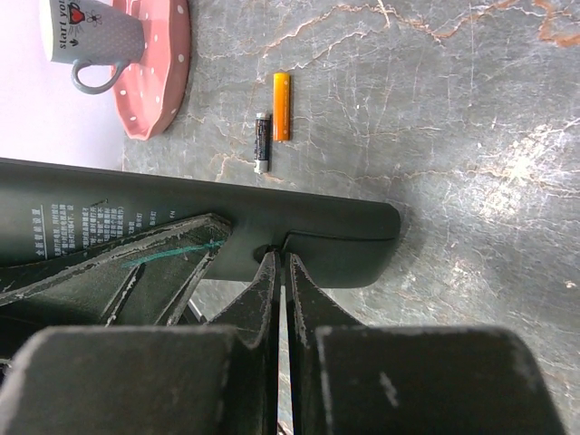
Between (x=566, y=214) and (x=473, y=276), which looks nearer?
(x=566, y=214)

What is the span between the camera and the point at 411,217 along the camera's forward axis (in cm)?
17.6

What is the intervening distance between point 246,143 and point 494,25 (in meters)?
0.18

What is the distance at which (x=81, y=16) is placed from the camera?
33.8 centimetres

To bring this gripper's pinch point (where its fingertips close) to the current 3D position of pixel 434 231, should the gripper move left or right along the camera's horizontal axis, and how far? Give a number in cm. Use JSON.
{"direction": "right", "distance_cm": 7.1}

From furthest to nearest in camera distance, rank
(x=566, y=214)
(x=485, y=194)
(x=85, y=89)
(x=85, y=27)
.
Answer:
(x=85, y=89) > (x=85, y=27) > (x=485, y=194) > (x=566, y=214)

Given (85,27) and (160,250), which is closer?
(160,250)

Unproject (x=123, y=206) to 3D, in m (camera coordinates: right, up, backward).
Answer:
(-0.062, 0.004, -0.133)

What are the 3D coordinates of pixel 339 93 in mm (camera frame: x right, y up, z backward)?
(29, 71, -202)

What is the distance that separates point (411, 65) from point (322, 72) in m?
0.06

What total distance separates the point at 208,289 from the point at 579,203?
11.94 inches

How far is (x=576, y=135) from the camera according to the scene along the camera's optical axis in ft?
0.40

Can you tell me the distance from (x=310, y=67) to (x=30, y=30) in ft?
1.39

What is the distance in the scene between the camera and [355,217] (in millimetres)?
163

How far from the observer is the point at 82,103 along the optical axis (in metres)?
0.51

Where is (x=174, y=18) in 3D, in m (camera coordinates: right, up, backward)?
(-0.100, 0.175, -0.308)

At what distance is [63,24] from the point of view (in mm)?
331

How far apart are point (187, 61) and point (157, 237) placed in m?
0.25

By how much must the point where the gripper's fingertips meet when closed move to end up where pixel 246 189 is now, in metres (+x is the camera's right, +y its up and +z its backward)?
(-0.016, 0.030, -0.003)

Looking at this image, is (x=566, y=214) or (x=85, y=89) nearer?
(x=566, y=214)

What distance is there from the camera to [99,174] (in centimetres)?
13.4

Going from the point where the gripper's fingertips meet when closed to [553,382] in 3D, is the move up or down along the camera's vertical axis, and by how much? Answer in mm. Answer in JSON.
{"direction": "down", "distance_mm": 46}

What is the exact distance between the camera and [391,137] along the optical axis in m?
0.18

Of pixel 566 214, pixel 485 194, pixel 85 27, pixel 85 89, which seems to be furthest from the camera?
pixel 85 89

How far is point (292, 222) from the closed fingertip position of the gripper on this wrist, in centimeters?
1.7

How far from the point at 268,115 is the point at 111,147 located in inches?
16.41

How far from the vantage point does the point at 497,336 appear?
0.111 feet
